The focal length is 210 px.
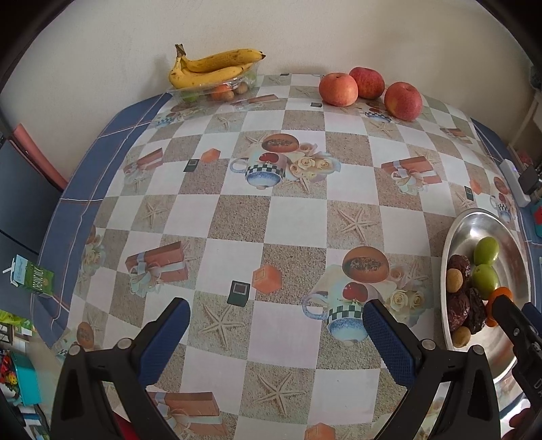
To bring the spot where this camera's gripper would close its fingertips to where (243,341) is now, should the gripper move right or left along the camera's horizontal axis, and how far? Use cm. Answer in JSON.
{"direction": "left", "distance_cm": 3.0}

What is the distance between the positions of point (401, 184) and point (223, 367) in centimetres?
30.0

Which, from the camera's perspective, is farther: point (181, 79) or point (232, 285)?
point (181, 79)

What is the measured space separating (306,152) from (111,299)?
331 mm

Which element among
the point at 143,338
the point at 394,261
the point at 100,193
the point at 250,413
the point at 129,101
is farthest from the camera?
the point at 129,101

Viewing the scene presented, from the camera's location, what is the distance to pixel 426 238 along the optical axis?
0.20 metres

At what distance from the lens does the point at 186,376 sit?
16.6cm

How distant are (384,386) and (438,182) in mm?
274

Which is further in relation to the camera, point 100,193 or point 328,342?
point 100,193

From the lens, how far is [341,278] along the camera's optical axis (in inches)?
7.72

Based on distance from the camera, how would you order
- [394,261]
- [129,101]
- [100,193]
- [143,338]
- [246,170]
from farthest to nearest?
[129,101]
[100,193]
[246,170]
[394,261]
[143,338]

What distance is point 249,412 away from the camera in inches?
5.81

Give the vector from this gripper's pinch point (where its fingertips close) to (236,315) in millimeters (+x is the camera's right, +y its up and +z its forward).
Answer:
(-37, -40, 60)

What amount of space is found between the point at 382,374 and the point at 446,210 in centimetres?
22.5

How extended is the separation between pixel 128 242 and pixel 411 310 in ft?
1.17

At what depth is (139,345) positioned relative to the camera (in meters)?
0.06

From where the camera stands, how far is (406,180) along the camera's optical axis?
0.23 metres

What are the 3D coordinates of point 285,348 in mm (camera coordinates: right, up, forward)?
(10, -102, 174)

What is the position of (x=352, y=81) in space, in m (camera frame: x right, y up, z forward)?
(0.133, 0.270, 0.263)

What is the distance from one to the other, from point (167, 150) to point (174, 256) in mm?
198

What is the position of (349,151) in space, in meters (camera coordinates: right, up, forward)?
(0.103, 0.120, 0.257)

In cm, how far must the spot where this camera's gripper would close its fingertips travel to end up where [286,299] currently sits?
6.7

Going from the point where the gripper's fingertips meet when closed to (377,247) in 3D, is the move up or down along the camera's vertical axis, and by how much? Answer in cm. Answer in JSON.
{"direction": "up", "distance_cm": 2.5}

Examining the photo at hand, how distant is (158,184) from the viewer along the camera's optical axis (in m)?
0.27

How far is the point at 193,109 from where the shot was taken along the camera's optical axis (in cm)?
35.4

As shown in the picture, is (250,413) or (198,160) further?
(198,160)

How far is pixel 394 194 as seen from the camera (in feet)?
0.75
